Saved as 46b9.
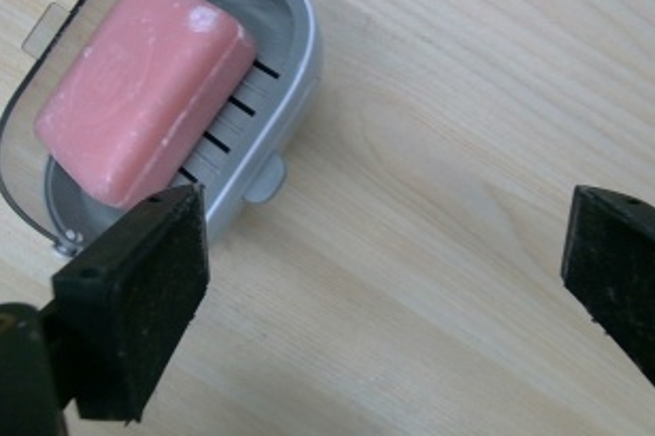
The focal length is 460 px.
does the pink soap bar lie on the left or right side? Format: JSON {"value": "left"}
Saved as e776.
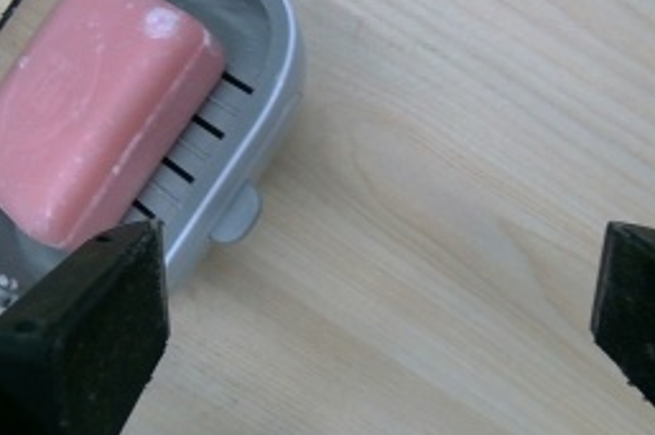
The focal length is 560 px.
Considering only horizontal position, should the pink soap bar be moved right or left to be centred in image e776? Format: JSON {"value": "right"}
